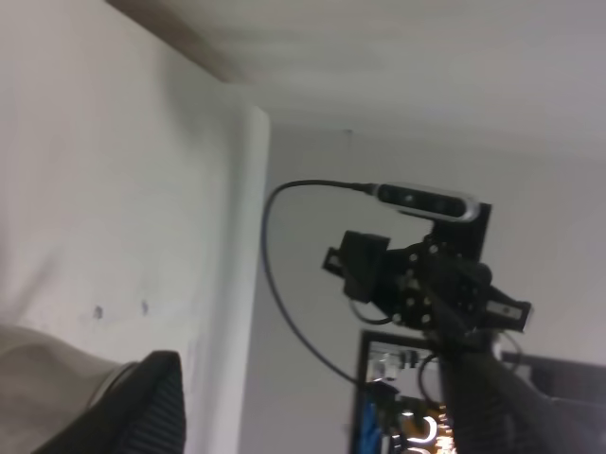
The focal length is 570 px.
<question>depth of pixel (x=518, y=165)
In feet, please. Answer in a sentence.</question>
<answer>The distance from the camera to pixel (x=518, y=165) is 4.6 feet.</answer>
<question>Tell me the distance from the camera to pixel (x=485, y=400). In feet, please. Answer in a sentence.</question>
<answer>Measured from the camera, pixel (x=485, y=400) is 0.3 feet away.</answer>
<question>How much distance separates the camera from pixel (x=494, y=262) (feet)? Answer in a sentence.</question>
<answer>Pixel (x=494, y=262) lies at roughly 4.8 feet from the camera.</answer>
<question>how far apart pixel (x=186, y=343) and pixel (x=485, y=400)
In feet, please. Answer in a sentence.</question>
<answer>Between pixel (x=186, y=343) and pixel (x=485, y=400), the distance is 1.7 feet.</answer>
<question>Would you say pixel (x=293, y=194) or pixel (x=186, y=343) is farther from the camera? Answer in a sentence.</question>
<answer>Between pixel (x=293, y=194) and pixel (x=186, y=343), the more distant from the lens is pixel (x=293, y=194).</answer>
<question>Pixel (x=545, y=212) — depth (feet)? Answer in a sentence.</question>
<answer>The distance from the camera to pixel (x=545, y=212) comes out to 4.6 feet.</answer>
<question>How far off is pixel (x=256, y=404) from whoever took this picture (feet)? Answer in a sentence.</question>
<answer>Relative to the camera, pixel (x=256, y=404) sits at a depth of 5.1 feet.</answer>
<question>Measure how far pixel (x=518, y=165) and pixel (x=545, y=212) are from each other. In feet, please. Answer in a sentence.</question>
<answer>The distance separating pixel (x=518, y=165) and pixel (x=545, y=212) is roughly 0.4 feet.</answer>
